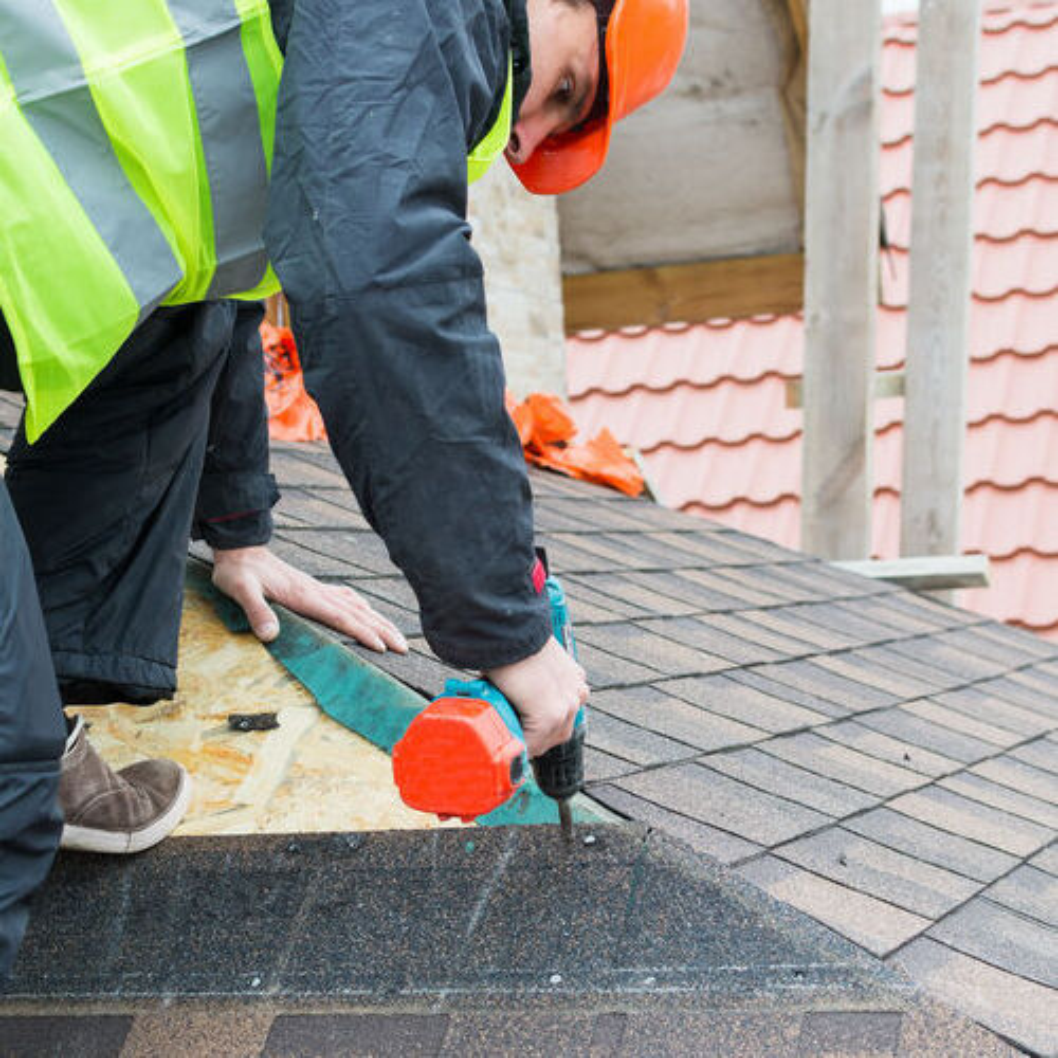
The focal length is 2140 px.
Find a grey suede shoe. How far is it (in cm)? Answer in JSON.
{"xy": [117, 800], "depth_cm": 207.5}
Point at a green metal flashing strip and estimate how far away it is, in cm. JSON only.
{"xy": [365, 695], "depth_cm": 227.2}
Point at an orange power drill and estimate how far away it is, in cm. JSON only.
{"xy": [485, 745], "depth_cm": 183.5}
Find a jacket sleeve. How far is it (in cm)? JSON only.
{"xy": [238, 447], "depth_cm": 250.8}
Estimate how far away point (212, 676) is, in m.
2.389
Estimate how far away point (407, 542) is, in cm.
177.1
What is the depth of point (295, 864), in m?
2.071
